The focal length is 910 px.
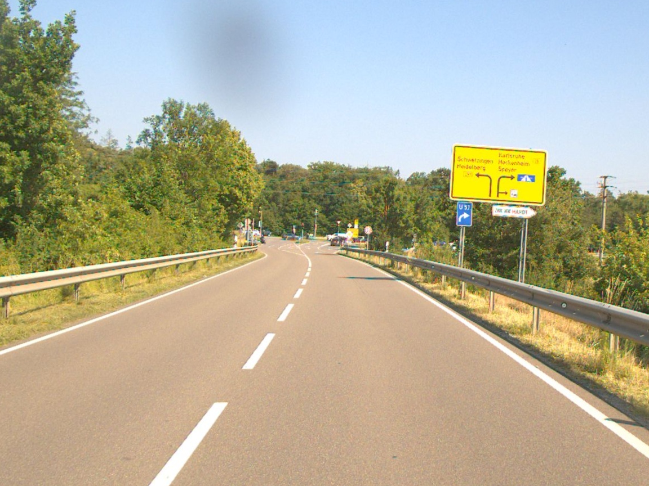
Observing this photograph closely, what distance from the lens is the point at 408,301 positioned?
21.0 m

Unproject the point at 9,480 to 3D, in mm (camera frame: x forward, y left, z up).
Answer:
(5826, 1939, -1404)

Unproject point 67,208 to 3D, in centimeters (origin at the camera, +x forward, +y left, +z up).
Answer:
(2762, 755, 97)

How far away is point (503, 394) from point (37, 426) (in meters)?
4.19

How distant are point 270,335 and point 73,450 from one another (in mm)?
7273

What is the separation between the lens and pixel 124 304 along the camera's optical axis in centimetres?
2007

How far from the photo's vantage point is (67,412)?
26.3 feet

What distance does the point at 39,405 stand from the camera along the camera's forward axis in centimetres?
842

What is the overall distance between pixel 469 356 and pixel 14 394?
17.7ft

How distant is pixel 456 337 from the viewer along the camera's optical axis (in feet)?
44.9

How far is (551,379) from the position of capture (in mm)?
9495

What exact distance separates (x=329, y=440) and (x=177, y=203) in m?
40.1

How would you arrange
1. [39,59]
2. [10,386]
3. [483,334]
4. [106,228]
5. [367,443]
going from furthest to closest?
[106,228], [39,59], [483,334], [10,386], [367,443]

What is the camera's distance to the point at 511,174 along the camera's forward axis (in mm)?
29843

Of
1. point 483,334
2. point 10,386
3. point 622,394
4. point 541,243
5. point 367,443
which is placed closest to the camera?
point 367,443

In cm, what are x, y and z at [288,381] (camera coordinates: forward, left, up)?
(954, 37, -138)

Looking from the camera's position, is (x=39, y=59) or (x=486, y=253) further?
(x=486, y=253)

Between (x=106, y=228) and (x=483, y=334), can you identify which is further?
(x=106, y=228)

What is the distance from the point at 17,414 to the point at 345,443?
118 inches

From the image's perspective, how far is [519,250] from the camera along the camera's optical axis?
35.7 m

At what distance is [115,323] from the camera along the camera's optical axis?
16.1 m

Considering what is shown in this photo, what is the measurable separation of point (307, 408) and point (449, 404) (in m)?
1.27
